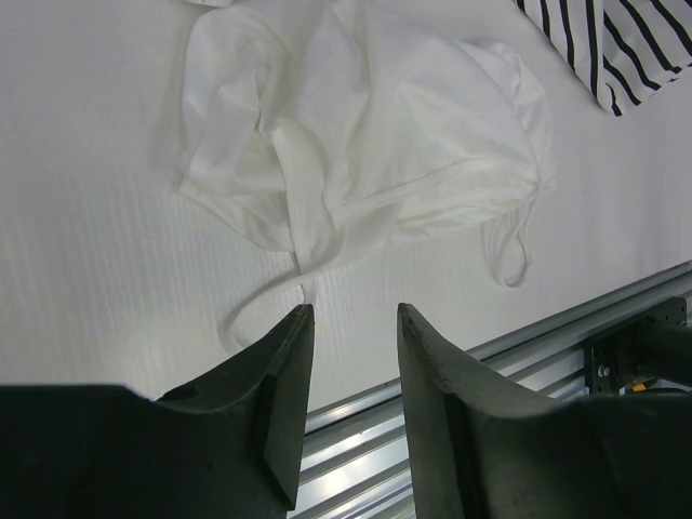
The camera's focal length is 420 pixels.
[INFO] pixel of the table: x=98, y=293
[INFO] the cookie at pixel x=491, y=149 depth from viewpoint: no cookie visible
